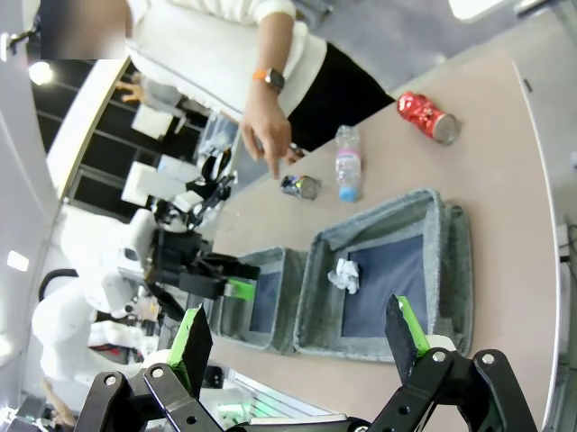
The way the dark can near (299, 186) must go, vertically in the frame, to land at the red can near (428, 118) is up.
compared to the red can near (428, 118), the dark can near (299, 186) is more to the left in this shot.
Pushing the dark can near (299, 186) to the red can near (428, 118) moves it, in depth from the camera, closer
